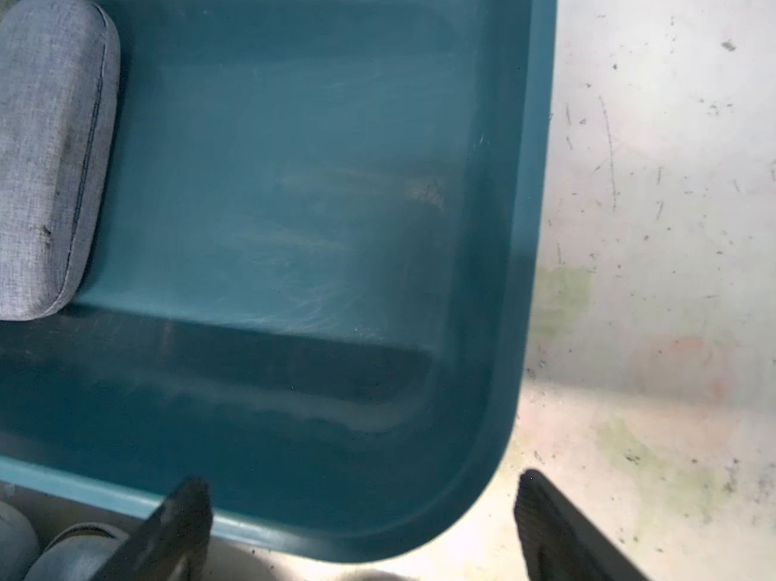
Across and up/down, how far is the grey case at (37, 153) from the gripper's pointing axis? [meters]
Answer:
left by 0.150 metres / up by 0.044 metres
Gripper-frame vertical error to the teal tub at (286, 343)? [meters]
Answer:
down by 0.033 metres
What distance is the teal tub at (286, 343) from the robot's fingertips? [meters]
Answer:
0.103 metres
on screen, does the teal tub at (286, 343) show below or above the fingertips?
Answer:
above
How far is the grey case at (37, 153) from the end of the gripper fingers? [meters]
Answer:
0.201 metres
